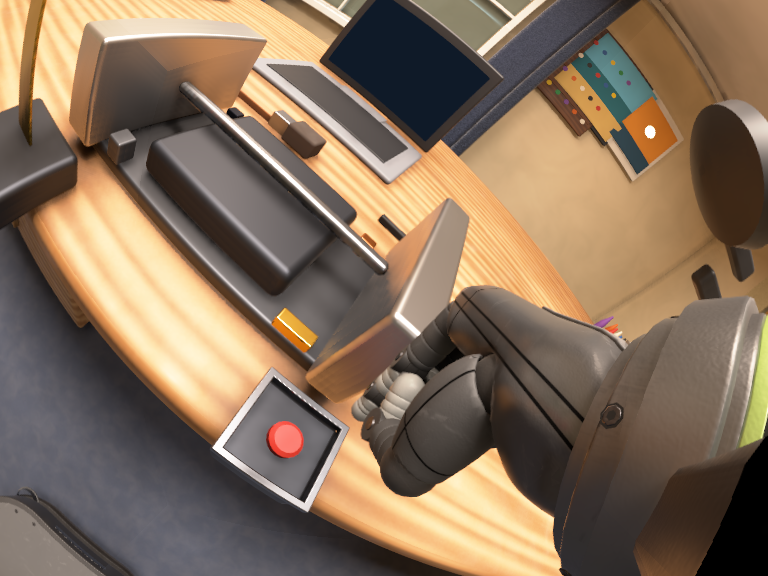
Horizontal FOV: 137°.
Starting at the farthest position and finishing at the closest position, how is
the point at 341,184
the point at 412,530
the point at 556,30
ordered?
the point at 556,30 > the point at 341,184 > the point at 412,530

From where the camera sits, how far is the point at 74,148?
0.208 meters

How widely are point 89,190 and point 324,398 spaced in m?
0.314

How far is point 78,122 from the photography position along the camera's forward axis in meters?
0.184

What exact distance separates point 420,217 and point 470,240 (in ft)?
0.582

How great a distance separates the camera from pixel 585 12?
112.1 cm

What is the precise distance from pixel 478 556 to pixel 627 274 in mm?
2714

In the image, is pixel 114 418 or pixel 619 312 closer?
pixel 114 418

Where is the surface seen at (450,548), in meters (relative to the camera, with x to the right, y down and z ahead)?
(0.071, 0.279, 0.259)

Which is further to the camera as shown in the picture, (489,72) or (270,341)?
(489,72)

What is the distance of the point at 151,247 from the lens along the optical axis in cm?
23.8

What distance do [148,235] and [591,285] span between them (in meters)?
2.859

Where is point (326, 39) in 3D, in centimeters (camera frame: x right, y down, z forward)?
(-44.0, -190.0, 191.1)

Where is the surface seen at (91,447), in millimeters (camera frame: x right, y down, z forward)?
(-805, 439, 539)

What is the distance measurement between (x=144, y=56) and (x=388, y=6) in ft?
2.435

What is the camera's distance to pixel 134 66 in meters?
0.182

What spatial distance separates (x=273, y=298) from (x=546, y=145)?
227.0 centimetres

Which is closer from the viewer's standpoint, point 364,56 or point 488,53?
point 364,56

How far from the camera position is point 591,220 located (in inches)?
80.64

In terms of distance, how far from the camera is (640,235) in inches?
76.30

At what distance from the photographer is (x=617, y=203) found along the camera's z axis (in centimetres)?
189.9

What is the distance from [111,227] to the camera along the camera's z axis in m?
0.215

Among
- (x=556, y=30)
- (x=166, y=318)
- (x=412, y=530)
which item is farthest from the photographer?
(x=556, y=30)
